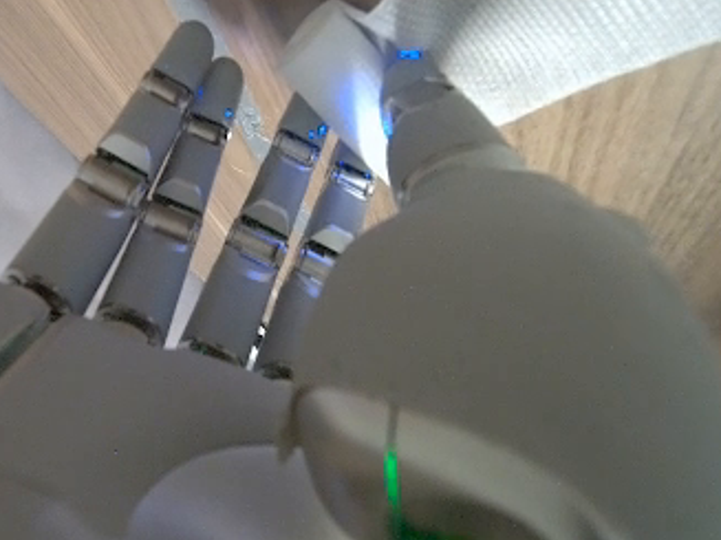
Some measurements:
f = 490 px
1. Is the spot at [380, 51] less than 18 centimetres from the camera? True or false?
True.
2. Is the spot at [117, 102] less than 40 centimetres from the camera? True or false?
True.
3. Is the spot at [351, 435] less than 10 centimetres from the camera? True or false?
True.
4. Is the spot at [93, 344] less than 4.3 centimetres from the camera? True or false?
False.
